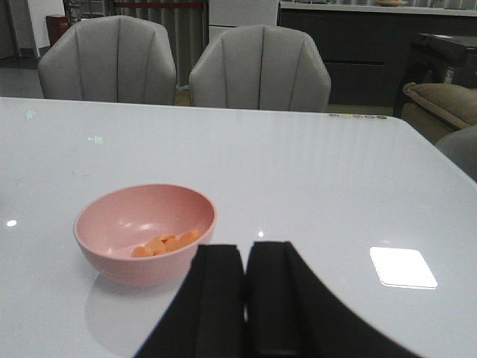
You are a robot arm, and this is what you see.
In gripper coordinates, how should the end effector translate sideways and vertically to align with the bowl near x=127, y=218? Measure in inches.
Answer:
4.8 inches to the left and 4.6 inches down
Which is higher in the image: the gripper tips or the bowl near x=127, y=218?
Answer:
the bowl near x=127, y=218
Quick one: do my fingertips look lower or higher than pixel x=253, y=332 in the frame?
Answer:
higher
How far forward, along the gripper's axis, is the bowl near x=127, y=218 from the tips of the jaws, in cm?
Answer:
~25.6 centimetres
